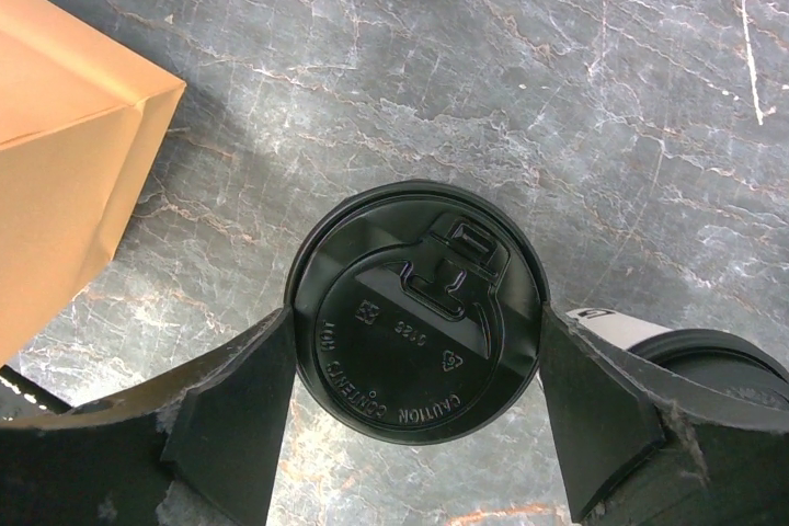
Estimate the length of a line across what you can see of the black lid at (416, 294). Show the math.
Actual size: about 8.2 cm
Edge pixels: (395, 184), (444, 441)
Size in the image = sqrt((444 - 395)^2 + (441 - 184)^2) = 262 px
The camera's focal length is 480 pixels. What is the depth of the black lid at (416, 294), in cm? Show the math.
Depth = focal length * actual size / size in the image = 480 * 8.2 / 262 = 15.0 cm
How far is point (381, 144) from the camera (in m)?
0.26
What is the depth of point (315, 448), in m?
0.28
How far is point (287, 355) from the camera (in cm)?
13.1
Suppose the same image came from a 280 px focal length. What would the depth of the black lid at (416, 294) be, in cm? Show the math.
Depth = focal length * actual size / size in the image = 280 * 8.2 / 262 = 8.8 cm
